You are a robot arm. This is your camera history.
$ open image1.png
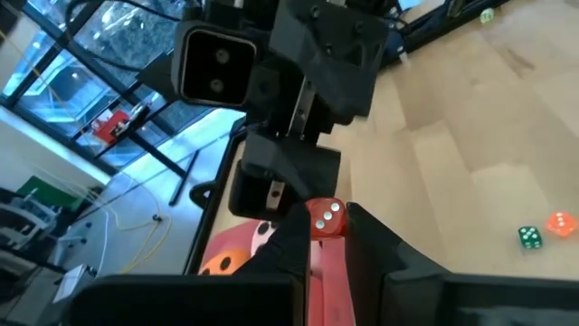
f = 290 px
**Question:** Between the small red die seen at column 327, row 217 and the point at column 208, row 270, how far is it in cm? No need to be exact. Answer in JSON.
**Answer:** {"answer_cm": 28}

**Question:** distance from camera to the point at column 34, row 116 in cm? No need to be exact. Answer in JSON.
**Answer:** {"answer_cm": 346}

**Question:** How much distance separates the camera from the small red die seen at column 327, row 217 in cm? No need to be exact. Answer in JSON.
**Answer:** {"answer_cm": 10}

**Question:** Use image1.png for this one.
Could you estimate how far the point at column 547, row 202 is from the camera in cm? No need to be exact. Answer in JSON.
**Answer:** {"answer_cm": 26}

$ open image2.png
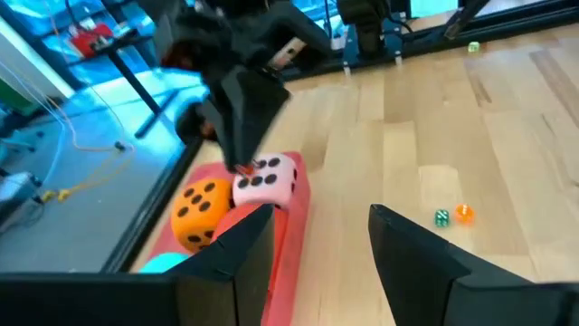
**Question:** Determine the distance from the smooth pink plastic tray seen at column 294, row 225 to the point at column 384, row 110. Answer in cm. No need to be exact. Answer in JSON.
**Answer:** {"answer_cm": 28}

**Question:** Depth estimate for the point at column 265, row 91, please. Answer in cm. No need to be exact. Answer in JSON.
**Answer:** {"answer_cm": 23}

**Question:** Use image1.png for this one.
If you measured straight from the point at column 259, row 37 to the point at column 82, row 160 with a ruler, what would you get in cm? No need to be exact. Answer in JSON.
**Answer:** {"answer_cm": 463}

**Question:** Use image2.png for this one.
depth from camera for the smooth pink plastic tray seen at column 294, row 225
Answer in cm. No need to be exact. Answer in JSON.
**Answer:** {"answer_cm": 35}

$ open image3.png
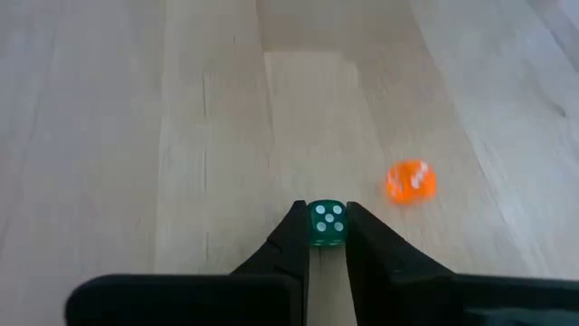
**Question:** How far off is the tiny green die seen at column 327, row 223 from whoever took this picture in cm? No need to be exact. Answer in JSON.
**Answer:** {"answer_cm": 10}

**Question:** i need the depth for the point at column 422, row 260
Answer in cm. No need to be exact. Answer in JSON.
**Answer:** {"answer_cm": 7}

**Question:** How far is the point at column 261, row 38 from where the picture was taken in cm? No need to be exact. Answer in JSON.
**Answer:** {"answer_cm": 15}

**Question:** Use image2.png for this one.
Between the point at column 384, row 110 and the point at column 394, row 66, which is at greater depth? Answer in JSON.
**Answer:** {"answer": "point at column 394, row 66"}

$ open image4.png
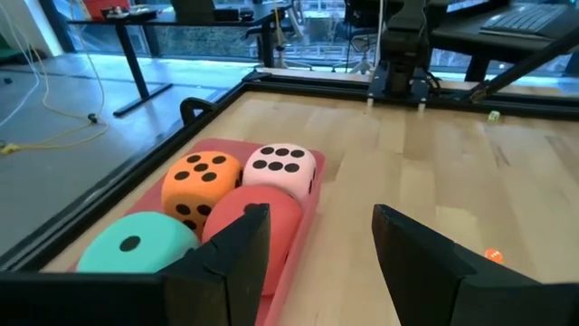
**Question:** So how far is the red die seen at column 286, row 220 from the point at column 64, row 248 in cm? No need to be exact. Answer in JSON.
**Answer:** {"answer_cm": 28}

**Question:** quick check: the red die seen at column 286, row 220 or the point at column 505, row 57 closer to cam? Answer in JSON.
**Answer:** {"answer": "red die seen at column 286, row 220"}

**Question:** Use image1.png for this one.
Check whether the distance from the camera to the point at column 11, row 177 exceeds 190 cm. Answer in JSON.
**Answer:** {"answer": true}

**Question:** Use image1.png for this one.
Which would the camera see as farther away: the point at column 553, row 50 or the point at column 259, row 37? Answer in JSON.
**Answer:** {"answer": "point at column 553, row 50"}

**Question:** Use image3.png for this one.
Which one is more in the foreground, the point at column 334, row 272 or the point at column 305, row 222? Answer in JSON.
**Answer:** {"answer": "point at column 305, row 222"}

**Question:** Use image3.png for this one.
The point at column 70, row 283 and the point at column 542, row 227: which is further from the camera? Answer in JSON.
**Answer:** {"answer": "point at column 542, row 227"}

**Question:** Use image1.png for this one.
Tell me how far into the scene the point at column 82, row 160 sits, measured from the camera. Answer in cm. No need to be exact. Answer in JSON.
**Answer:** {"answer_cm": 388}

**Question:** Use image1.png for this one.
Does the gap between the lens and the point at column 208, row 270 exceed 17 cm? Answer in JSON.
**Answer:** {"answer": true}

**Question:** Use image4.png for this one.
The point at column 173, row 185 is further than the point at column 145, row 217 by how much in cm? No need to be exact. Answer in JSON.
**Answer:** {"answer_cm": 5}

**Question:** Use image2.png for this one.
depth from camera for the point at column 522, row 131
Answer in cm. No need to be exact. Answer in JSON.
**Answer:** {"answer_cm": 39}

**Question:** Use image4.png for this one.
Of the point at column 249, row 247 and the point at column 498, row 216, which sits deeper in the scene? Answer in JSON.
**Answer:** {"answer": "point at column 498, row 216"}

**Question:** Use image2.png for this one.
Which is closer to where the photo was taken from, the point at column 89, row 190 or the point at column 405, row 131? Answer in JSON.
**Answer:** {"answer": "point at column 405, row 131"}

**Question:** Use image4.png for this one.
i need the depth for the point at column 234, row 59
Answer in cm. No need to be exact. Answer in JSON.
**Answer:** {"answer_cm": 346}

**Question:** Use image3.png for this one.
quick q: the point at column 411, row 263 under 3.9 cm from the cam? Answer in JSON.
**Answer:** {"answer": false}

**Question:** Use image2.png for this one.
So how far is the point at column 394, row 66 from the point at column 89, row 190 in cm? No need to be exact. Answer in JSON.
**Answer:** {"answer_cm": 252}

